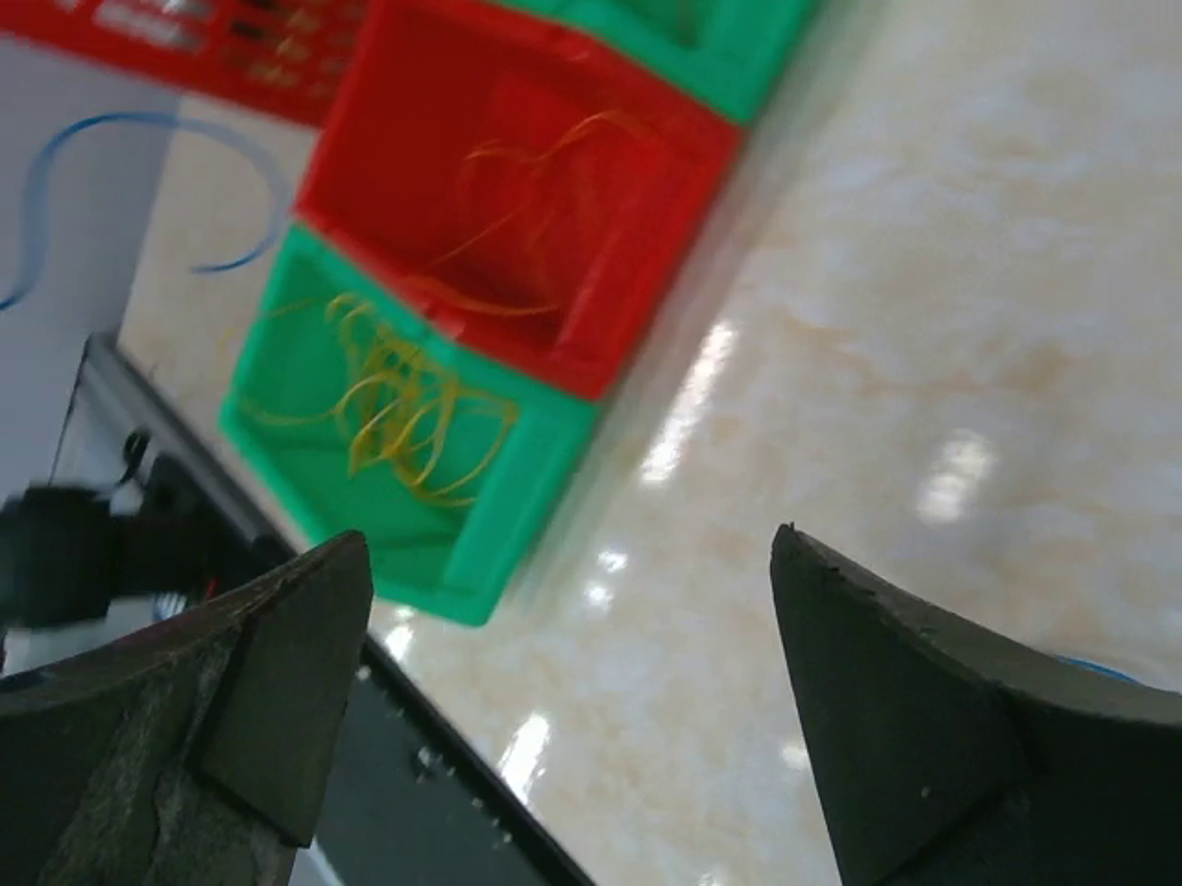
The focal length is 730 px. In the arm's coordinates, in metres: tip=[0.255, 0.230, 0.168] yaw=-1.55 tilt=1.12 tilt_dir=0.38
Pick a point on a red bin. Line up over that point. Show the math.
Red bin: pixel (510, 174)
Spot straight below the gripper: (817, 547)
Gap right in the picture ≈ -0.147 m
Gap up in the picture ≈ 0.190 m
Picture right, in the arm's axes = (cos(yaw), sin(yaw)) = (cos(-1.55), sin(-1.55)) = (0.021, -1.000)
Picture up, in the arm's axes = (-sin(yaw), cos(yaw)) = (1.000, 0.021)
Move = gap right × picture right + gap up × picture up = -0.147 × (0.021, -1.000) + 0.190 × (1.000, 0.021) = (0.187, 0.151) m
Goal = tip + move = (0.255, 0.230) + (0.187, 0.151) = (0.442, 0.381) m
Distance to move = √(0.187² + 0.151²) = 0.240 m
Already lined up (within 0.02 m)? 0.240 ≥ 0.02, so no
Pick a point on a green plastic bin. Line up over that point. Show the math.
Green plastic bin: pixel (446, 562)
Spot straight below the gripper: (817, 547)
Gap right in the picture ≈ -0.175 m
Gap up in the picture ≈ -0.007 m
Picture right, in the arm's axes = (cos(yaw), sin(yaw)) = (cos(-1.55), sin(-1.55)) = (0.021, -1.000)
Picture up, in the arm's axes = (-sin(yaw), cos(yaw)) = (1.000, 0.021)
Move = gap right × picture right + gap up × picture up = -0.175 × (0.021, -1.000) + (-0.007) × (1.000, 0.021) = (-0.011, 0.175) m
Goal = tip + move = (0.255, 0.230) + (-0.011, 0.175) = (0.244, 0.405) m
Distance to move = √((-0.011)² + 0.175²) = 0.175 m
Already lined up (within 0.02 m)? 0.175 ≥ 0.02, so no
